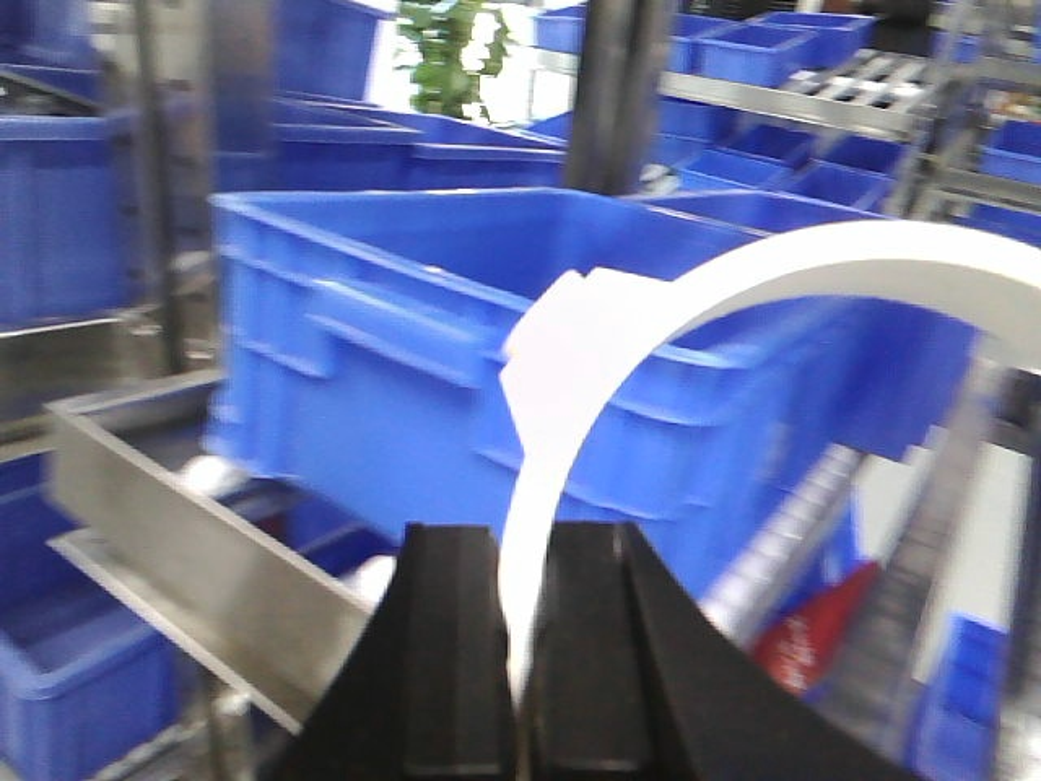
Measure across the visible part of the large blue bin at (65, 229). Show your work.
True size ≈ 15.8 cm
Endpoints: (65, 117), (65, 316)
Apparent size = 316 - 117 = 199 px
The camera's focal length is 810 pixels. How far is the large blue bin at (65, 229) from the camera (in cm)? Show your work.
Depth = focal length × true size / apparent size = 810 × 15.8 / 199 = 64.3 cm
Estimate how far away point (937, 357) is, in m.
0.646
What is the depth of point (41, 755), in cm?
83.0
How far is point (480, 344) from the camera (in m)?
0.375
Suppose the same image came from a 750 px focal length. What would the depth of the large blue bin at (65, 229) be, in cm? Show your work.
Depth = focal length × true size / apparent size = 750 × 15.8 / 199 = 59.5 cm
